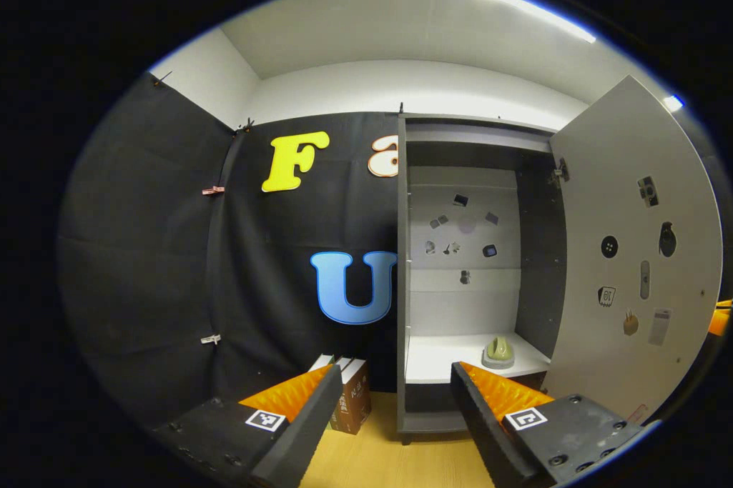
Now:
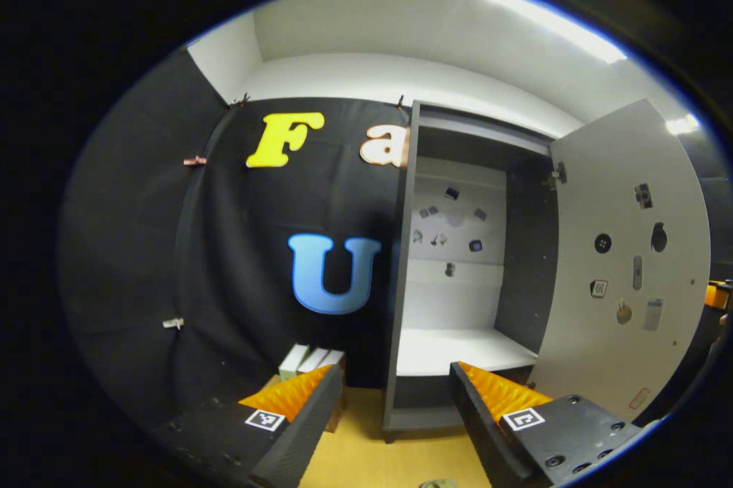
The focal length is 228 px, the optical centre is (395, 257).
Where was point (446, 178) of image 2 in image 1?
[454, 185]
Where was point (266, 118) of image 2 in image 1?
[273, 142]
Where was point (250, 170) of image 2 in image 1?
[267, 195]
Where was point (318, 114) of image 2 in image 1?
[322, 133]
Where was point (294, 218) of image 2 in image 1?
[313, 237]
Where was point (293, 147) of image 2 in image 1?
[303, 169]
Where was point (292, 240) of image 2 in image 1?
[313, 258]
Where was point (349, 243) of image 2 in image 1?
[367, 257]
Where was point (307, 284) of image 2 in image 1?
[331, 298]
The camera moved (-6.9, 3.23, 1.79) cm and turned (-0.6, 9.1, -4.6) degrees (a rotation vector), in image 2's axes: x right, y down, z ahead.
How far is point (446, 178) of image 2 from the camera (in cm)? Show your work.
Match in image 1: (454, 185)
Lens distortion: too large to triangulate
Depth by eye ≈ 69.9 cm
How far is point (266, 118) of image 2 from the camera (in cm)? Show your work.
Match in image 1: (273, 142)
Lens distortion: too large to triangulate
Depth by eye ≈ 70.6 cm
